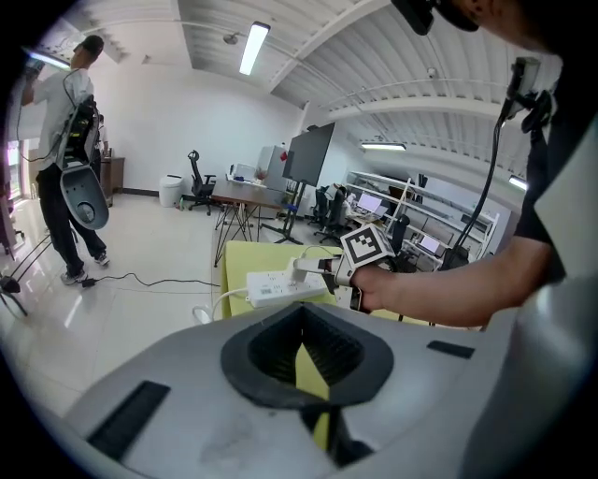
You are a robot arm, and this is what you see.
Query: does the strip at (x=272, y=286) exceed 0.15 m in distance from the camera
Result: Yes.
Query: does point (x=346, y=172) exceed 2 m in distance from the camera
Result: Yes.
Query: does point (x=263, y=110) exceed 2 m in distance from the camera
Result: Yes.
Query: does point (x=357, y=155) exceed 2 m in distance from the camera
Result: Yes.
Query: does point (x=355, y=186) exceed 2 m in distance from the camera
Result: Yes.
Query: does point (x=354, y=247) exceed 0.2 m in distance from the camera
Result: Yes.
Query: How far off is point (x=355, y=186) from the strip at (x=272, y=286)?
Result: 4.41 m or so.
